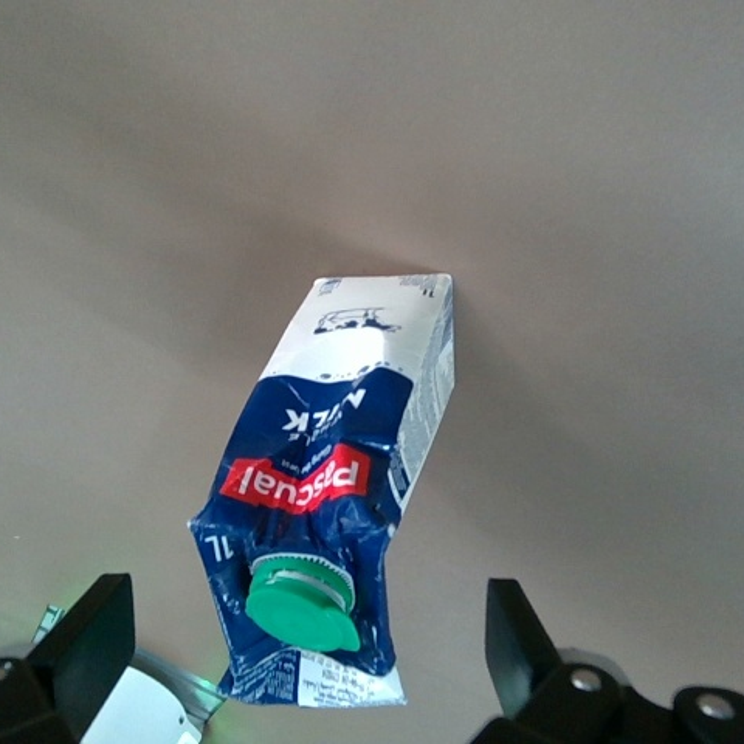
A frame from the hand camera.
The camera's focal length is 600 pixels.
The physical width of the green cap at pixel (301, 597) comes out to 2.8 cm.
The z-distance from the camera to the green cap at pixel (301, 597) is 16.1 cm.
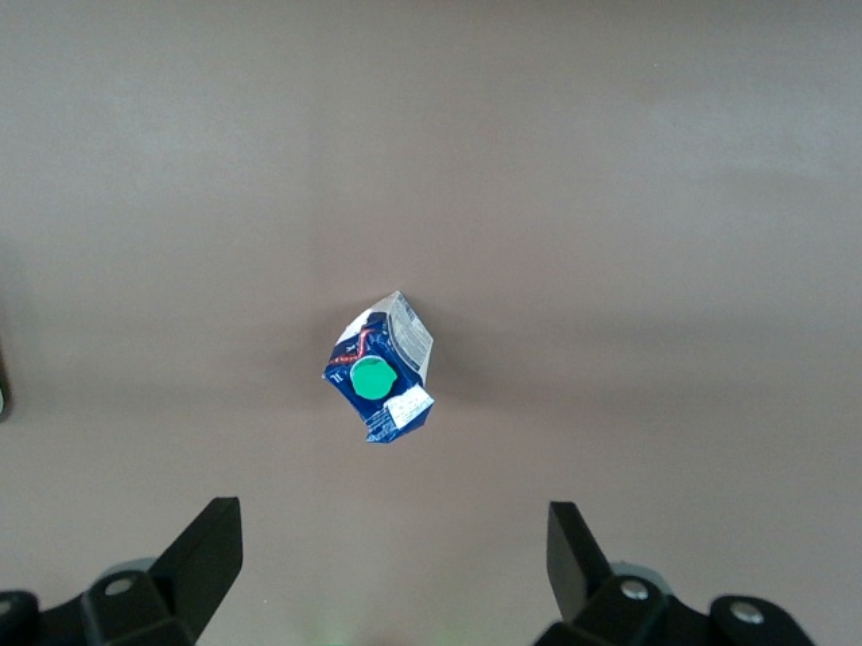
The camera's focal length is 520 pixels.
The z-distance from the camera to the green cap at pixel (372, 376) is 39.9 cm.
